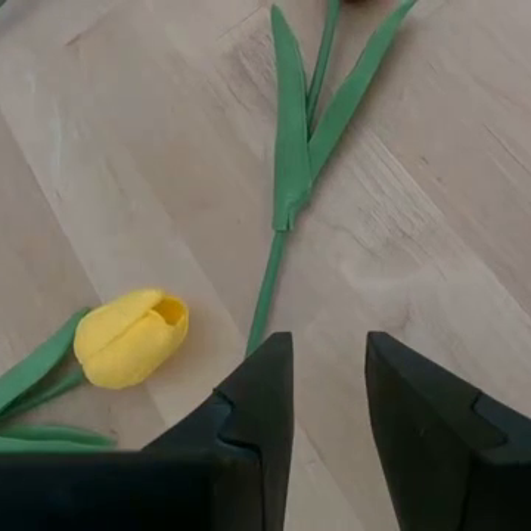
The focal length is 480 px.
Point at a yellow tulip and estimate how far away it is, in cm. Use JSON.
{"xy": [133, 331], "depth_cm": 16.9}
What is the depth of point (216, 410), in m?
0.07
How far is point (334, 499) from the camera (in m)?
0.17
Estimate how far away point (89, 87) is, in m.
0.24
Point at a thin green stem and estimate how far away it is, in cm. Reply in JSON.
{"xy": [323, 52], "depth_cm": 21.1}
